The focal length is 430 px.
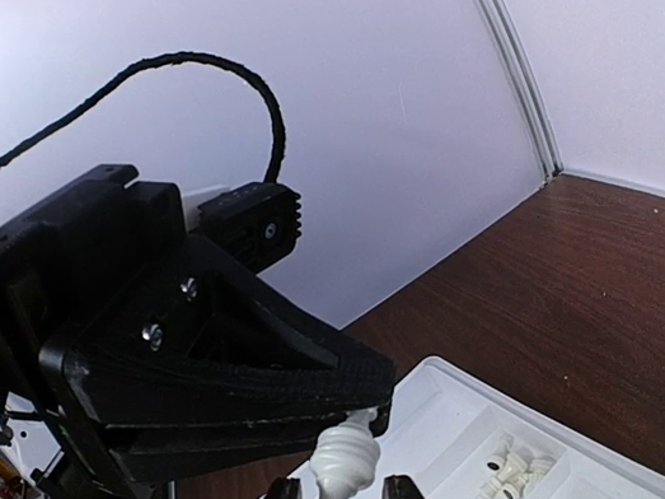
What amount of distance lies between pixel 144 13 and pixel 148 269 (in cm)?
45.4

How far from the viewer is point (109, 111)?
446 mm

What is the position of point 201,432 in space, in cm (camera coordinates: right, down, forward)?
(-3.5, 4.8, 10.4)

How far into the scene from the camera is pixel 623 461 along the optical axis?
0.20 meters

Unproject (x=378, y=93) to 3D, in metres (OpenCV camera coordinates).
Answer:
(0.061, -0.209, 0.552)

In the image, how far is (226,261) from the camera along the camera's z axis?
13.1cm

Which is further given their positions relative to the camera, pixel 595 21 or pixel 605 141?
pixel 605 141

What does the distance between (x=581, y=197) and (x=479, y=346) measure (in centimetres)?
28.6

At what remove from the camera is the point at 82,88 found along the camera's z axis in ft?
1.40

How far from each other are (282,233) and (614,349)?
12.33 inches

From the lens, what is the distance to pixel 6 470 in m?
0.56

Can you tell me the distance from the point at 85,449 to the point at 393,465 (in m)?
0.30

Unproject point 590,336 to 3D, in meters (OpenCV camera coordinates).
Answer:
(0.240, 0.079, 0.346)

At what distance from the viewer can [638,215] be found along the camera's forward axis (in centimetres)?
43.7

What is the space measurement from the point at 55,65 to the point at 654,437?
0.69 m

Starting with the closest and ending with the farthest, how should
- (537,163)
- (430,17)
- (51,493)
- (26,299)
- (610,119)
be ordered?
(26,299), (51,493), (610,119), (430,17), (537,163)

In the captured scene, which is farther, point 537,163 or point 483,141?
point 537,163

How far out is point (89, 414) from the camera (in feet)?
0.29

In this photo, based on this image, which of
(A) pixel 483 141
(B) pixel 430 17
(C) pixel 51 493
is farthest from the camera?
(A) pixel 483 141

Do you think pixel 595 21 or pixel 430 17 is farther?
pixel 430 17

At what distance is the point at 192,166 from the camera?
0.49 m

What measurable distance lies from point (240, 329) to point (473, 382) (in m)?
0.26

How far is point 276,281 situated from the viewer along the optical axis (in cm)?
56.6
